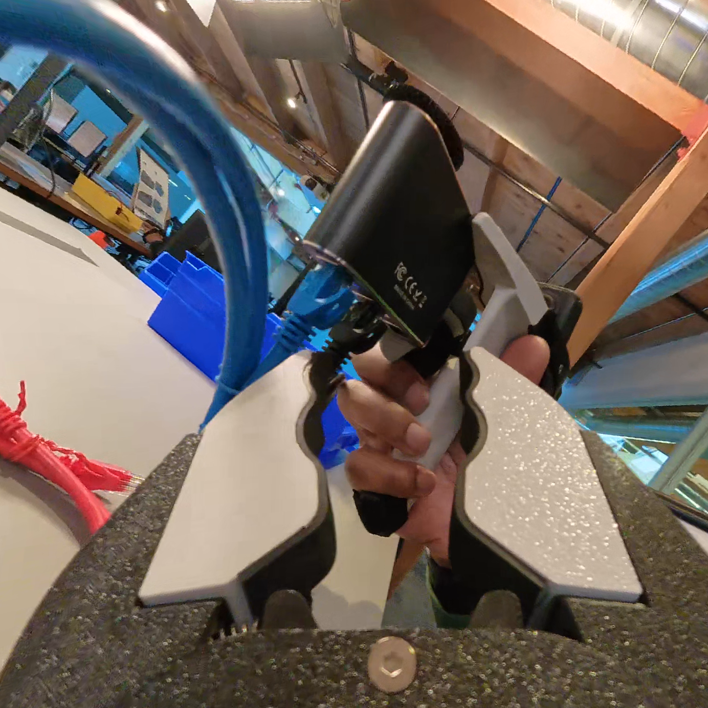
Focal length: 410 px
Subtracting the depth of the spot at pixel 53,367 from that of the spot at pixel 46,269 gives 18.3 cm.
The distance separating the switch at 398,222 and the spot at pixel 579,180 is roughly 236.5 cm.
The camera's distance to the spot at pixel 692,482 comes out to 429.7 cm.
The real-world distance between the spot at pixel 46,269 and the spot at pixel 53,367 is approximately 24.0 cm.
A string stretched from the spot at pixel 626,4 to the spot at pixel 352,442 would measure 199.2 cm.
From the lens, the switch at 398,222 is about 13.1 cm away.
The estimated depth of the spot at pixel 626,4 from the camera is 152.4 cm.
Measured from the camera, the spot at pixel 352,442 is 52.1 cm away.
